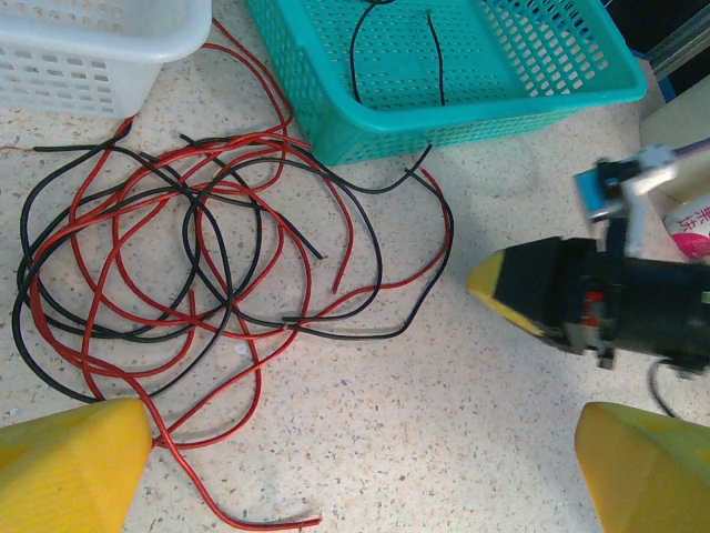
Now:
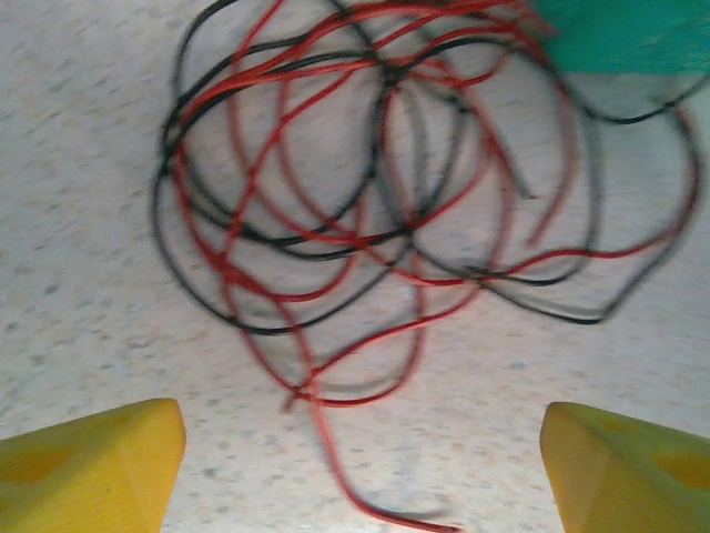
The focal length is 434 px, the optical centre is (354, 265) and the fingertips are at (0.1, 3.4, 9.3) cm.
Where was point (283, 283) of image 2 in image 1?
[138, 364]
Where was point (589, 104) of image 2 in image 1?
[355, 184]
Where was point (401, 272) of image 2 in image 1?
[232, 334]
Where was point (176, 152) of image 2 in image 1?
[31, 286]
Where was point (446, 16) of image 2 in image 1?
[230, 149]
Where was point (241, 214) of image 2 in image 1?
[93, 320]
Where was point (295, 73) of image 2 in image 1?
[121, 211]
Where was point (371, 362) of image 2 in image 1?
[221, 408]
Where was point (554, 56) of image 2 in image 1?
[317, 158]
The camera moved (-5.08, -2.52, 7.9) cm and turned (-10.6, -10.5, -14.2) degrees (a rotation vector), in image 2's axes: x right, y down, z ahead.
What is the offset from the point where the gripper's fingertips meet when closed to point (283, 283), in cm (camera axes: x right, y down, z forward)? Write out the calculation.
Same point in image 1: (138, 364)
Lens distortion: small
With the camera's turn undone = (138, 364) rotated by (10.6, 10.5, 14.2) degrees = (225, 237)
Disparity in x = 225 - 283 = -58 px
Pixels from centre = 225 - 354 = -129 px
Depth = (focal length * move right - pixels from centre * move ahead) / disparity = (434 * (-5.08) - (-129) * 7.9) / (-58) = (-2204.72 - (-1019.1)) / (-58) = -1185.62 / (-58) = 20.4 cm
Right of the camera = (x - centre x) * depth / focal length = (283 - 354) * 20.4 / 434 = -3.3 cm
Down from the camera = (y - centre y) * depth / focal length = (283 - 265) * 20.4 / 434 = 0.8 cm
From the fingertips = (right, down, depth) - fingertips = (-3.3, 0.8, 20.4) - (0.1, 3.4, 9.3) = (-3.4, -2.6, 11.1) cm
Between the fingers? no
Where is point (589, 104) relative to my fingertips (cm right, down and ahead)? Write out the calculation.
Same point in image 1: (355, 184)
Lens distortion: small
With the camera's turn undone = (355, 184) rotated by (10.6, 10.5, 14.2) degrees = (469, 108)
Disparity in x = 469 - 589 = -120 px
Pixels from centre = 469 - 354 = 115 px
Depth = (focal length * move right - pixels from centre * move ahead) / disparity = (434 * (-5.08) - 115 * 7.9) / (-120) = (-2204.72 - 908.5) / (-120) = -3113.22 / (-120) = 25.9 cm
Right of the camera ~ 14.2 cm
Down from the camera ~ -9.7 cm
From the fingertips = (right, down, depth) - fingertips = (14.2, -9.7, 25.9) - (0.1, 3.4, 9.3) = (14.1, -13.1, 16.6) cm
Between the fingers? no
